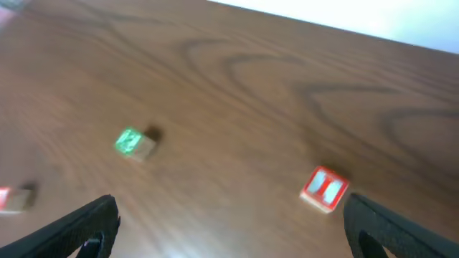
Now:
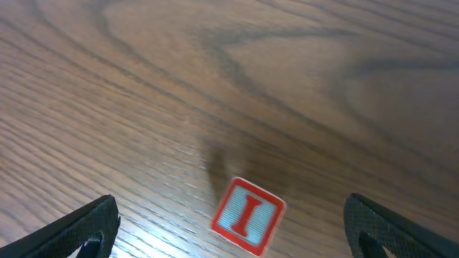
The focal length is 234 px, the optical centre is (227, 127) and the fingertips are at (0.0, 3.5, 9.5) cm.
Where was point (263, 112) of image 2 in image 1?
[333, 135]
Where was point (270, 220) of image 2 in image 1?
[339, 191]
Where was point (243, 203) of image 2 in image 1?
[323, 179]
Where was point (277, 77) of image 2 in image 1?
[344, 114]
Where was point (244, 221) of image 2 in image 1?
[323, 190]
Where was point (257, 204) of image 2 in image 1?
[331, 181]
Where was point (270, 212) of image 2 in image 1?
[339, 187]
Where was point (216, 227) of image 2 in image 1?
[306, 191]
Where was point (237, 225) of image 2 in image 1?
[319, 191]
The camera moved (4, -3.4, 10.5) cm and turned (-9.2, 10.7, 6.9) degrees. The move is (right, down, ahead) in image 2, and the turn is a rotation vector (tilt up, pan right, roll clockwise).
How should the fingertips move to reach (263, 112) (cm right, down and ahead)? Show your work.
Same point in image 1: (333, 135)
Lens distortion: small
With the camera's turn undone = (333, 135) rotated by (9.2, -10.7, -6.9) degrees = (283, 88)
Shift in y = 88 - 112 = -24 px
Pixels from centre = 88 - 127 = -39 px
Depth = (focal length * move down - pixels from centre * move ahead) / shift = (234 * (-3.4) - (-39) * 10.5) / (-24) = (-795.6 - (-409.5)) / (-24) = -386.1 / (-24) = 16.1 cm
Right of the camera = (x - centre x) * depth / focal length = (263 - 227) * 16.1 / 234 = 2.5 cm
Down from the camera = (y - centre y) * depth / focal length = (112 - 127) * 16.1 / 234 = -1.0 cm
Offset = (right, down, depth) - fingertips = (2.5, -1.0, 16.1) - (0.0, 3.5, 9.5) = (2.5, -4.5, 6.6) cm
Between the fingers? no
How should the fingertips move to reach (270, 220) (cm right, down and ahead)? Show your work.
Same point in image 1: (339, 191)
Lens distortion: small
With the camera's turn undone = (339, 191) rotated by (9.2, -10.7, -6.9) degrees = (291, 139)
Shift in y = 139 - 220 = -81 px
Pixels from centre = 139 - 127 = 12 px
Depth = (focal length * move down - pixels from centre * move ahead) / shift = (234 * (-3.4) - 12 * 10.5) / (-81) = (-795.6 - 126) / (-81) = -921.6 / (-81) = 11.4 cm
Right of the camera = (x - centre x) * depth / focal length = (270 - 227) * 11.4 / 234 = 2.1 cm
Down from the camera = (y - centre y) * depth / focal length = (220 - 127) * 11.4 / 234 = 4.5 cm
Offset = (right, down, depth) - fingertips = (2.1, 4.5, 11.4) - (0.0, 3.5, 9.5) = (2.1, 1.0, 1.9) cm
Between the fingers? maybe
